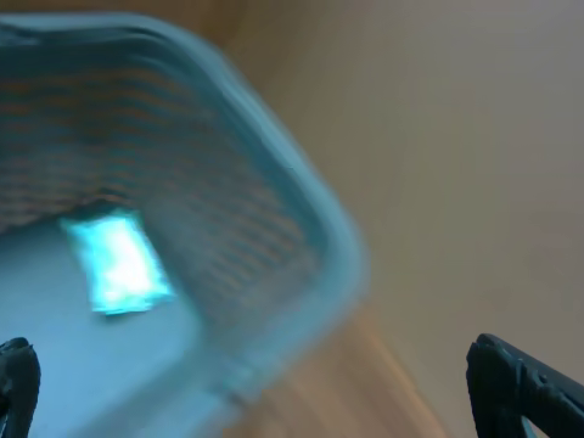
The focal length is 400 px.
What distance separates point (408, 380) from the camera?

0.657 m

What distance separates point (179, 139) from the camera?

0.391 m

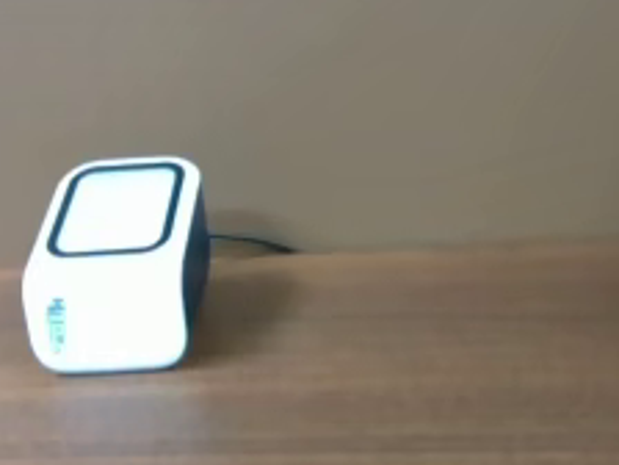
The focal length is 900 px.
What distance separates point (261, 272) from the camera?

0.629 m

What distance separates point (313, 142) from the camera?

0.625 m

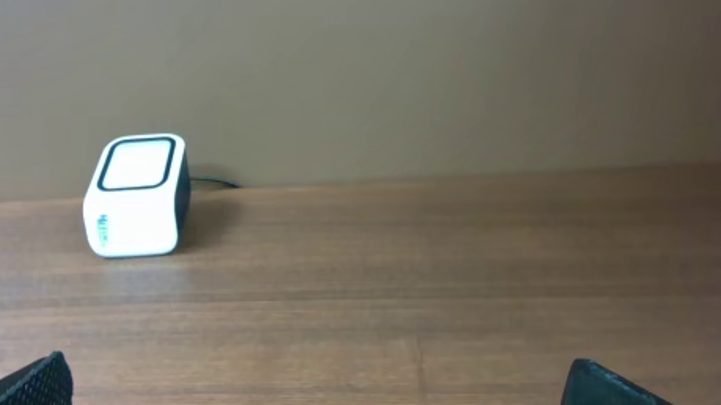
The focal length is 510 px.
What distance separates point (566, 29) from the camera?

0.590 m

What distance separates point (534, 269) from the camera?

0.466 m

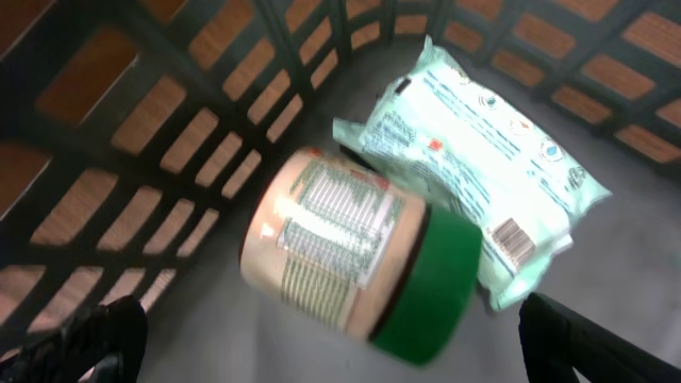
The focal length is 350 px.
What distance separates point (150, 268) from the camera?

0.153 m

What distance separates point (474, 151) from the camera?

0.161 m

